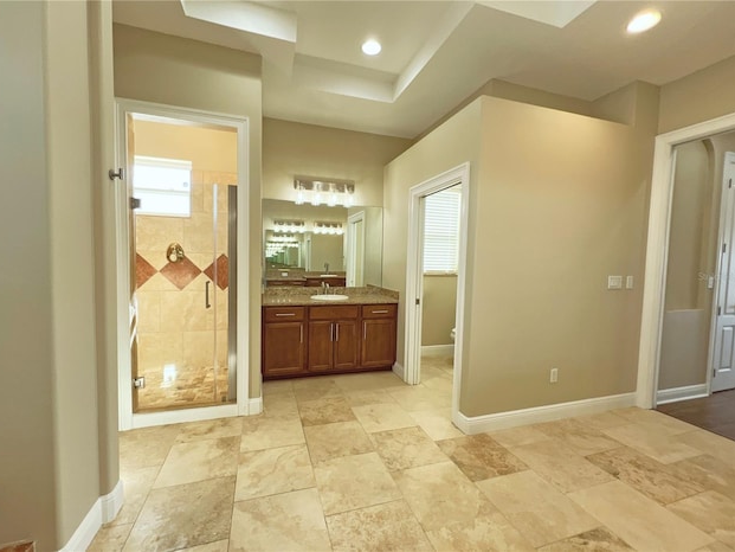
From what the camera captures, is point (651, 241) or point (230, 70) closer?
point (230, 70)

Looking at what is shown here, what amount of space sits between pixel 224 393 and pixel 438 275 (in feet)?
10.4

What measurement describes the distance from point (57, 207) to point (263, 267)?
8.40ft

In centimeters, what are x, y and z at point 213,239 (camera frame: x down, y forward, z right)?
(-35, 293, -150)

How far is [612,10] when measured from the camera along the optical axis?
2.04 metres

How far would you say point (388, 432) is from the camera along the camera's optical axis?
246cm

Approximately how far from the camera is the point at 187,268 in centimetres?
340

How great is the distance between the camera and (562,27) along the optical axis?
2.22 meters

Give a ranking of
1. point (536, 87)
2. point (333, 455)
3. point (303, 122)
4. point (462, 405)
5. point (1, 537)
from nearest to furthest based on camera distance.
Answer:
point (1, 537), point (333, 455), point (462, 405), point (536, 87), point (303, 122)

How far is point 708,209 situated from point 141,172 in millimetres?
6122

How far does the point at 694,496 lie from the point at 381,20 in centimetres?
382

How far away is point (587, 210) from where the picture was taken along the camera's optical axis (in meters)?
2.72

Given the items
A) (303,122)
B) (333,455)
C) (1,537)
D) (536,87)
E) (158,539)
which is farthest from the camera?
(303,122)

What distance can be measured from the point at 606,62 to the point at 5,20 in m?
3.79

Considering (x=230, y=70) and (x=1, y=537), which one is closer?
(x=1, y=537)

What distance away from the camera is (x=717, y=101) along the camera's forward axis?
2.52 metres

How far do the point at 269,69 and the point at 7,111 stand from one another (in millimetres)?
2075

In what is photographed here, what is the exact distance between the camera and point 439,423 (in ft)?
8.62

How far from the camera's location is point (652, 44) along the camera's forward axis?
7.74ft

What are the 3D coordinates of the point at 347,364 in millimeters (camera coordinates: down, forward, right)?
(1065, 3651, -246)

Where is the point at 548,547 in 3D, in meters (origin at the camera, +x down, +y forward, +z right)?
(1.32, 1.48, 0.88)

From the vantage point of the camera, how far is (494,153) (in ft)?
7.72
